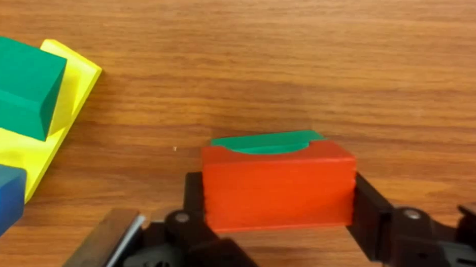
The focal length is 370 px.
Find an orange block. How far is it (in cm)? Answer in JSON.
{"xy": [279, 191], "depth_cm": 14.7}
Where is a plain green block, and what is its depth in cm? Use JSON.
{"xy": [17, 74], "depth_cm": 14.9}
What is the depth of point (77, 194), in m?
0.22
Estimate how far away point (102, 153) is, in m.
0.21
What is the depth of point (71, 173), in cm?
21.7
